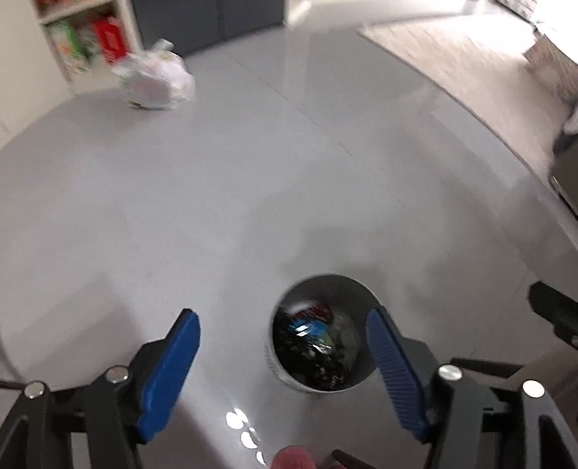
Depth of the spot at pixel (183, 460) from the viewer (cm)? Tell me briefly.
From the viewpoint of this photo, the spot at pixel (183, 460) is 59 cm away.

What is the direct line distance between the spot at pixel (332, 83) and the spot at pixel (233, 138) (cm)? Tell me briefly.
From the spot at pixel (332, 83) to the spot at pixel (233, 138) it is 55 cm.

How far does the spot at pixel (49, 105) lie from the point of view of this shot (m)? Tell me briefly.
The depth of the spot at pixel (49, 105) is 1.16 m.

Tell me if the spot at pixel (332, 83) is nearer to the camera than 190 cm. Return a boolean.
true

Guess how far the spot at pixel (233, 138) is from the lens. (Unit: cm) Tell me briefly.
The estimated depth of the spot at pixel (233, 138) from the camera is 107 cm.

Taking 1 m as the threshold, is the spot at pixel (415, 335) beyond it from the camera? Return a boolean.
false

